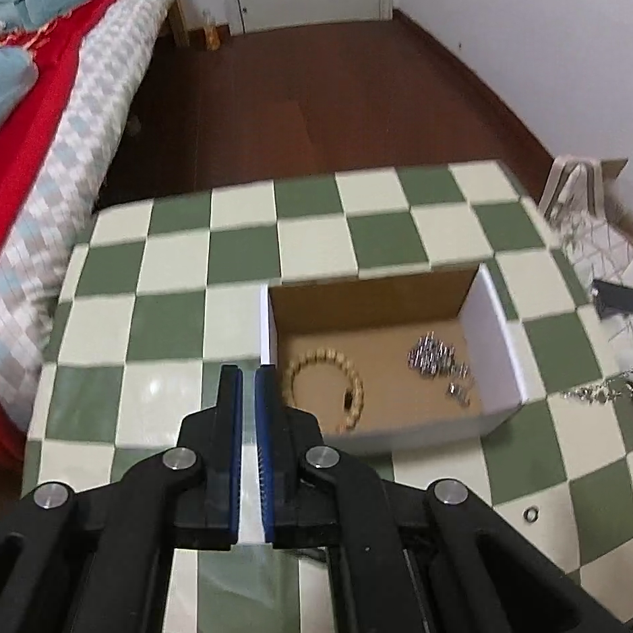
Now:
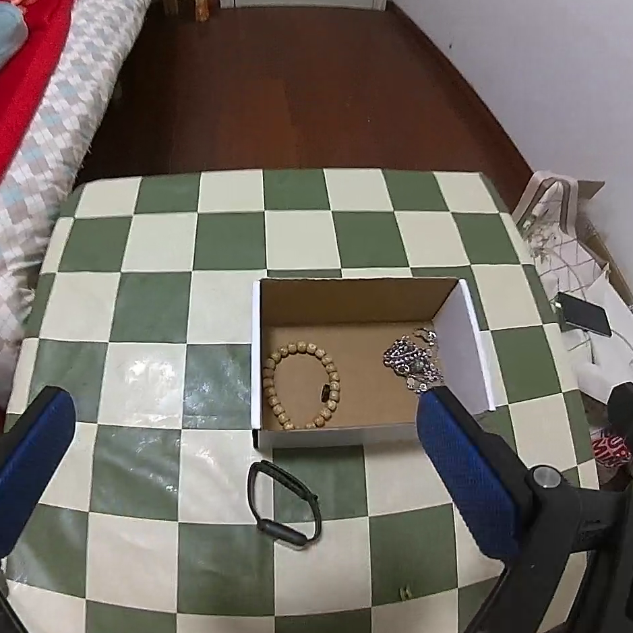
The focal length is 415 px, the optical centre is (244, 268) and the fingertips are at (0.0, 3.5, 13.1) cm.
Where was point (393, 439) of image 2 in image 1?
[422, 443]
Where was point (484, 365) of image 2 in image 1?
[514, 356]
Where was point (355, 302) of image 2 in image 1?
[373, 303]
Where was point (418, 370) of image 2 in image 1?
[445, 368]
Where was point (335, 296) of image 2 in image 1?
[351, 298]
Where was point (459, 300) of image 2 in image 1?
[481, 290]
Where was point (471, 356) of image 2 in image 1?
[499, 348]
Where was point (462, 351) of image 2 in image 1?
[489, 344]
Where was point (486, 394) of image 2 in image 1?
[518, 387]
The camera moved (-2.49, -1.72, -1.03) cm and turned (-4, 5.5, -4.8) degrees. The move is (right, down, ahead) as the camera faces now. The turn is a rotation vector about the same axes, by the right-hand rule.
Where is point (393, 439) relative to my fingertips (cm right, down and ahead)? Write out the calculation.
Match in image 1: (422, 443)
Lens distortion: too large to triangulate
Estimated depth ≈ 30.1 cm
Right of the camera ≈ 12.1 cm
Down from the camera ≈ 13.9 cm
From the fingertips = (right, down, depth) − fingertips = (12.1, 13.9, 30.1) − (0.0, 3.5, 13.1) = (12.1, 10.4, 17.0) cm
Between the fingers? no
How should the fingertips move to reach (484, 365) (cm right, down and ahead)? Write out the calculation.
Match in image 1: (514, 356)
Lens distortion: too large to triangulate
Estimated depth ≈ 27.3 cm
Right of the camera ≈ 18.4 cm
Down from the camera ≈ 7.4 cm
From the fingertips = (right, down, depth) − fingertips = (18.4, 7.4, 27.3) − (0.0, 3.5, 13.1) = (18.4, 3.9, 14.2) cm
Between the fingers? no
